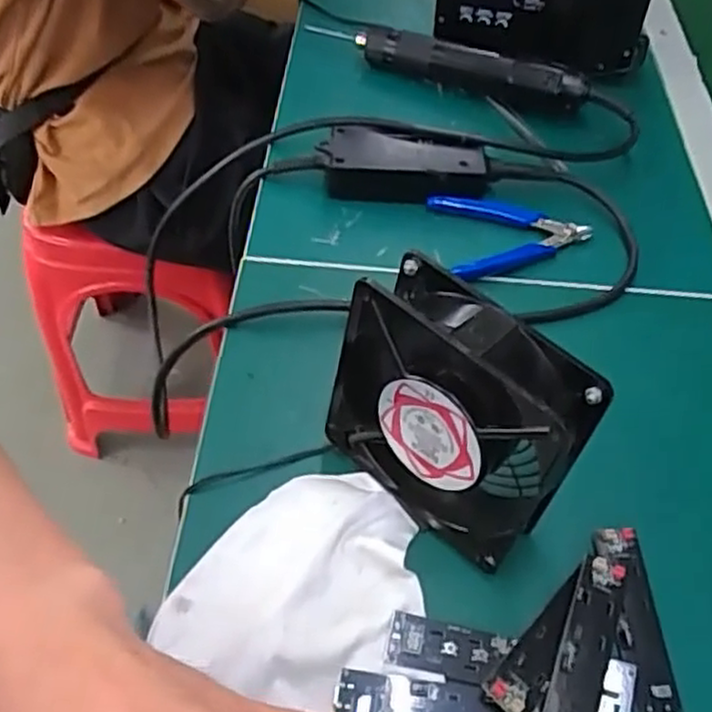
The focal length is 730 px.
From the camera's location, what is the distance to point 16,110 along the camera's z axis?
0.757 m

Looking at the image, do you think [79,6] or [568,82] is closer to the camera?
[568,82]

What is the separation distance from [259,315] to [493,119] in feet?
0.963

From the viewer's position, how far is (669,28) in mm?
716

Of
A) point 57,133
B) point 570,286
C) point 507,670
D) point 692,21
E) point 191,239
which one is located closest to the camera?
point 507,670

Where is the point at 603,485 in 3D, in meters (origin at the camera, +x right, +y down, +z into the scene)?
(0.136, 0.071, 0.390)

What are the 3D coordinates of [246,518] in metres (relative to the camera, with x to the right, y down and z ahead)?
(-0.056, 0.084, 0.384)

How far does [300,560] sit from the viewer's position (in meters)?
0.364

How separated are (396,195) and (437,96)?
0.153 meters

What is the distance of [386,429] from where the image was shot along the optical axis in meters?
0.363

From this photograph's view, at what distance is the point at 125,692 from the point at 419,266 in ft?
0.685

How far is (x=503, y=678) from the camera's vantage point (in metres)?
0.326

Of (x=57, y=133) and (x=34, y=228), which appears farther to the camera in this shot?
(x=34, y=228)

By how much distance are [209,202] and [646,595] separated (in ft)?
1.977

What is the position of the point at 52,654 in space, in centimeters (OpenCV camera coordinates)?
(-9.9, 9.8, 24.9)

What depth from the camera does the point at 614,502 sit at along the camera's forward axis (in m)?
0.387

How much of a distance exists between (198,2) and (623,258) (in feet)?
1.456

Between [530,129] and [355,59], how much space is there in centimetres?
17.7

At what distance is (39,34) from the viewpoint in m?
0.688

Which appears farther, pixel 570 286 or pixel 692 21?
pixel 692 21

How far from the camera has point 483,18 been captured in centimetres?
64.0

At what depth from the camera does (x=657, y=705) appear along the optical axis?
13.00 inches

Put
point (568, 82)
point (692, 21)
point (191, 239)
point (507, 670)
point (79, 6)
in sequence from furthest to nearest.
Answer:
point (692, 21)
point (191, 239)
point (79, 6)
point (568, 82)
point (507, 670)
